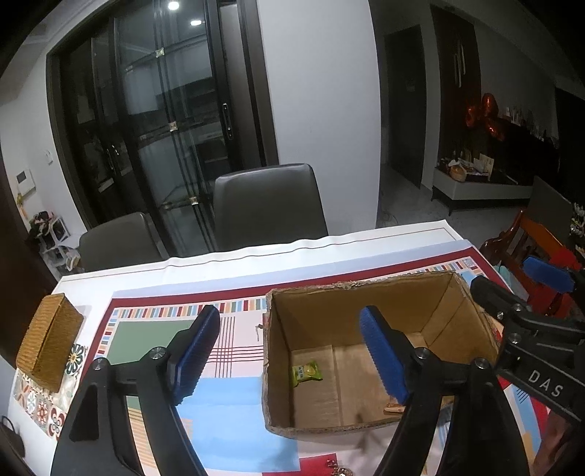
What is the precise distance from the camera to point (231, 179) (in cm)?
75.9

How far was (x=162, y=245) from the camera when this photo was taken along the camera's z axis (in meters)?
1.607

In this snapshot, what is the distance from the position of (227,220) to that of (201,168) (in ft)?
2.253

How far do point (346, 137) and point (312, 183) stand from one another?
0.556 metres

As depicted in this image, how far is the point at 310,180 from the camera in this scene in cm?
75.8

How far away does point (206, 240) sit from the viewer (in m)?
1.582

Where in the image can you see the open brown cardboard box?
(364, 301)

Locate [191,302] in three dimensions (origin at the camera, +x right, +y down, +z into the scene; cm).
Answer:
(-21.2, 11.4, 44.2)

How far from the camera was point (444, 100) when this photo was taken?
1491mm

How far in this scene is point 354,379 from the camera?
274mm

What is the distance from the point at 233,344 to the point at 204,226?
1292mm

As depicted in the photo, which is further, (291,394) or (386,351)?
(291,394)

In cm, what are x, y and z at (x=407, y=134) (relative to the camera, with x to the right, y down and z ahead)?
(155.9, -151.7, 240.3)

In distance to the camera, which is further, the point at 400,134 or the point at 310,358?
the point at 400,134

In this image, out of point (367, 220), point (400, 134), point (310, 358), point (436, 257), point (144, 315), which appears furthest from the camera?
point (400, 134)

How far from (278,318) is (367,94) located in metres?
1.214

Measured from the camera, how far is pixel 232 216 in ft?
2.590

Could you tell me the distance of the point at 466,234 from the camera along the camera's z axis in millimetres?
1614

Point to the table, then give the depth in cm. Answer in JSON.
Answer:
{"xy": [256, 256], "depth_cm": 54.1}
